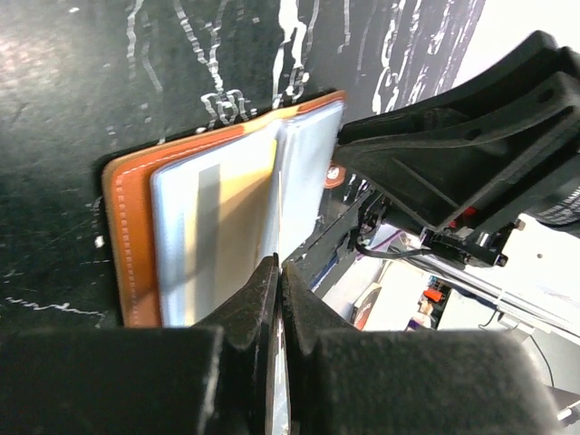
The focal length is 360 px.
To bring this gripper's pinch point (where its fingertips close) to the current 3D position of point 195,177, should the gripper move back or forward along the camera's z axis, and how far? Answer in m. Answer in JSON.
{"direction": "back", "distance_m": 0.030}

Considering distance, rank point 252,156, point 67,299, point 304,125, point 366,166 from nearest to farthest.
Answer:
point 67,299, point 252,156, point 304,125, point 366,166

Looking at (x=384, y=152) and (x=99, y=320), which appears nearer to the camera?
(x=99, y=320)

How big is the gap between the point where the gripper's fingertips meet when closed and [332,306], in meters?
0.384

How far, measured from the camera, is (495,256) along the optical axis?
1.279 ft

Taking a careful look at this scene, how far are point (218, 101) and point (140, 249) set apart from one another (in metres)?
0.059

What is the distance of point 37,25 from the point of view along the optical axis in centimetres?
7.3

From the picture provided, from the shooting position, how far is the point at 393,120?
21.9cm

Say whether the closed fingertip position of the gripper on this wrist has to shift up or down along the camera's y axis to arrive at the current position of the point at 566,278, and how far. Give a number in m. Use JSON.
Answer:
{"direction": "down", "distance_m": 0.046}

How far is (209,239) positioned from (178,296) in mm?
26

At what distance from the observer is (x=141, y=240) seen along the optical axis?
116mm

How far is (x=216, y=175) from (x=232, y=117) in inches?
1.04

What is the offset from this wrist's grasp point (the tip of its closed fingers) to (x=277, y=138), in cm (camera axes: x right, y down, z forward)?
(-0.1, -5.5, 1.0)

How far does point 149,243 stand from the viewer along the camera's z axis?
0.391 feet

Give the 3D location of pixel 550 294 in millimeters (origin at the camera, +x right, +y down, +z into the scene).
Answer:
(302, 85, 397)

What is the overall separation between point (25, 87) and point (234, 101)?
73 millimetres

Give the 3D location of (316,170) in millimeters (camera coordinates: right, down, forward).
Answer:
(19, -28, 203)

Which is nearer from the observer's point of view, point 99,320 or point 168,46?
point 168,46

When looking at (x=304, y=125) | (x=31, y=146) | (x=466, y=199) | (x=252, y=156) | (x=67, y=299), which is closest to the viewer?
(x=31, y=146)

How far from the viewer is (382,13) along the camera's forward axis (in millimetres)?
218

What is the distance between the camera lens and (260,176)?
0.518 feet

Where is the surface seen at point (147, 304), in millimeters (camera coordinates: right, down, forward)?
(-51, 32, 133)

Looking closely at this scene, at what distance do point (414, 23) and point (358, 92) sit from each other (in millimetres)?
95

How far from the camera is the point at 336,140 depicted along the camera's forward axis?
0.771 ft

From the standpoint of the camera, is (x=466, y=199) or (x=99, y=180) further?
(x=466, y=199)

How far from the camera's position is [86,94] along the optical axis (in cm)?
8.7

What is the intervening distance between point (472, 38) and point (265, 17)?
1.838 feet
